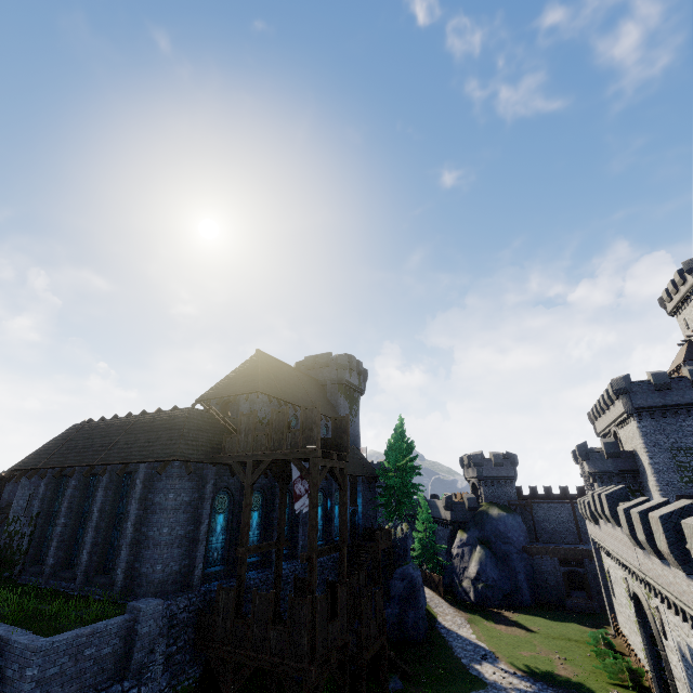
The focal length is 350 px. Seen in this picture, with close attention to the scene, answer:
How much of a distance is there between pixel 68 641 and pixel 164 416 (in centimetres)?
1105

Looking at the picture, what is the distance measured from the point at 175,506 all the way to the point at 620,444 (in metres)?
49.7

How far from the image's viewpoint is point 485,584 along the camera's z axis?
4084 centimetres

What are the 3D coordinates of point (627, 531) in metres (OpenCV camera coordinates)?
(14.10, 9.27, 17.39)

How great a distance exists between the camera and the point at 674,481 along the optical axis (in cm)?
3359

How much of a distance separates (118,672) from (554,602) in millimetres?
46110

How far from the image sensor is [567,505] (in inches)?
1901

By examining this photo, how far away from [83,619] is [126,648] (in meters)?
1.96

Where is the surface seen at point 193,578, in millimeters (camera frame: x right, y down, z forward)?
(-7434, 11270, 16812)

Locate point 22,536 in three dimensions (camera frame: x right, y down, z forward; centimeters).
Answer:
(-1976, 1158, 2111)

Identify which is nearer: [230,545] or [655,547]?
[655,547]

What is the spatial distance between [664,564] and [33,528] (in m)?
32.4

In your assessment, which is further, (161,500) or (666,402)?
(666,402)

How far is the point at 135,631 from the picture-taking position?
13.6 metres

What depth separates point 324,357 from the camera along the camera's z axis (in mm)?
43844

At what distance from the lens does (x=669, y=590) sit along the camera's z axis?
14461 mm

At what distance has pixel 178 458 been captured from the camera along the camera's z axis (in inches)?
669

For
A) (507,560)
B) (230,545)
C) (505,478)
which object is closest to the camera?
(230,545)

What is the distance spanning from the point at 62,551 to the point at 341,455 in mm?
15951

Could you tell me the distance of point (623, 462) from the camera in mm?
39156

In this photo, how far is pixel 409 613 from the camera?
30188 millimetres

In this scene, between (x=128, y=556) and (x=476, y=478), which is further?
(x=476, y=478)

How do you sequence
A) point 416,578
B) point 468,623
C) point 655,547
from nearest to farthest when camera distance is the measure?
point 655,547 → point 416,578 → point 468,623
